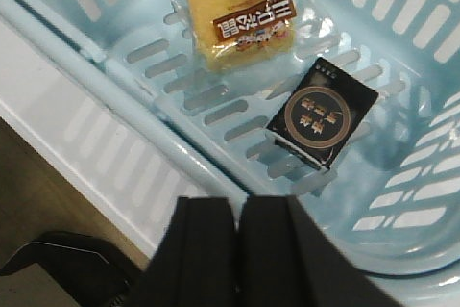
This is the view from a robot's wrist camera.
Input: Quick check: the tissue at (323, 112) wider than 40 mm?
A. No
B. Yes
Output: B. Yes
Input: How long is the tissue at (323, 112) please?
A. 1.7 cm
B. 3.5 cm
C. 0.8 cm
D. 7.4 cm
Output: D. 7.4 cm
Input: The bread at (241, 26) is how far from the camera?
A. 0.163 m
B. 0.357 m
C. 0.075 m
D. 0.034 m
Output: B. 0.357 m
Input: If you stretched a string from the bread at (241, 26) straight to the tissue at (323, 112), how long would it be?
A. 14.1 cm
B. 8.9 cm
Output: B. 8.9 cm
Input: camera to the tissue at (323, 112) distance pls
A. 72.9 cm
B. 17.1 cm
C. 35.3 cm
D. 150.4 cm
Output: C. 35.3 cm
